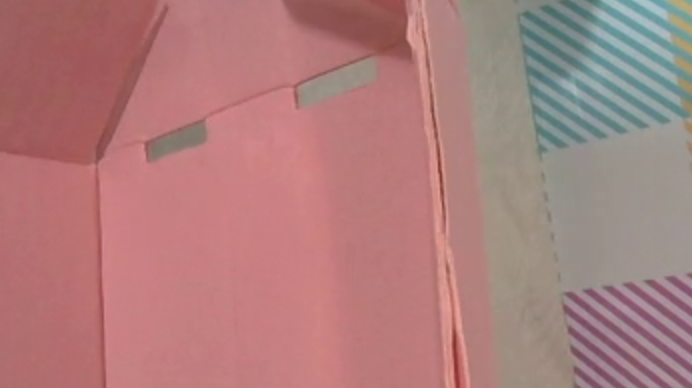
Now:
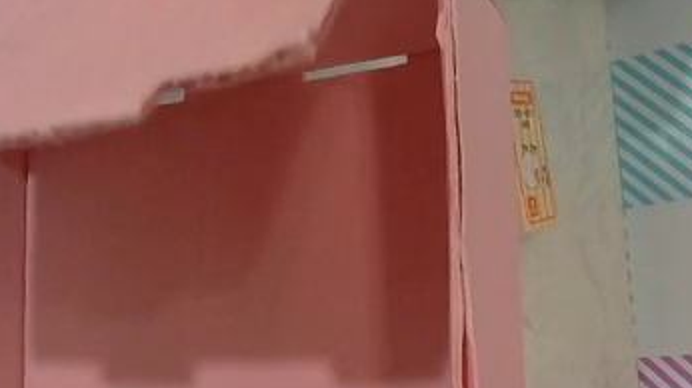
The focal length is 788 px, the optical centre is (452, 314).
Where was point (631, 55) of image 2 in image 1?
[537, 6]
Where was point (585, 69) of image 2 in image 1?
[493, 18]
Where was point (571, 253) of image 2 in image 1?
[491, 192]
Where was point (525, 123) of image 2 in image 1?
hidden
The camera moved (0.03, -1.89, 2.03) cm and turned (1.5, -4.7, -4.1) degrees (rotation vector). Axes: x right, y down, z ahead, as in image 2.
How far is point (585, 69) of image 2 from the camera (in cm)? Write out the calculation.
Same point in image 1: (493, 18)
Lens distortion: small
With the camera's turn undone = (493, 18) rotated by (-1.5, 4.7, 4.1) degrees = (578, 45)
Shift in y = 45 - 69 = -24 px
Pixels from centre = 45 - 314 = -269 px
Depth = (focal length * move down - pixels from centre * move ahead) / shift = (788 * (-1.89) - (-269) * 2.03) / (-24) = (-1489.32 - (-546.07)) / (-24) = -943.25 / (-24) = 39.3 cm
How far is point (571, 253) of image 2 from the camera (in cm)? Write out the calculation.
Same point in image 1: (491, 192)
Lens distortion: small
With the camera's turn undone = (491, 192) rotated by (-1.5, 4.7, 4.1) degrees = (564, 218)
Shift in y = 218 - 253 = -35 px
Pixels from centre = 218 - 314 = -96 px
Depth = (focal length * move down - pixels from centre * move ahead) / shift = (788 * (-1.89) - (-96) * 2.03) / (-35) = (-1489.32 - (-194.88)) / (-35) = -1294.44 / (-35) = 37.0 cm
